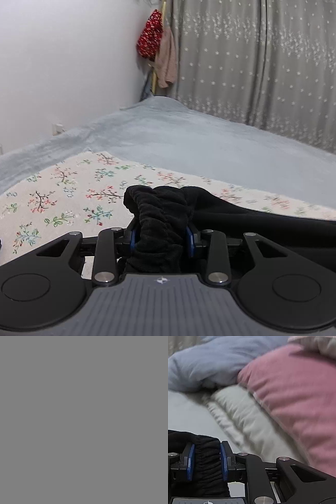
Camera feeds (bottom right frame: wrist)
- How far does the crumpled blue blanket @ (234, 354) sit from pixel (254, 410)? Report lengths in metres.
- Just about 0.322 metres.
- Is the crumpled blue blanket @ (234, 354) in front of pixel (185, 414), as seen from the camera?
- No.
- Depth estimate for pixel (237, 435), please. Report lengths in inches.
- Maybe 17.7 inches.
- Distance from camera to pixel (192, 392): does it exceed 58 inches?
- No.
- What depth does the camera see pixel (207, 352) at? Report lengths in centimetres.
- It's roughly 61.7 centimetres from the lens.
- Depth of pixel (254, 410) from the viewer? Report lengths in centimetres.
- About 42.0 centimetres from the camera.
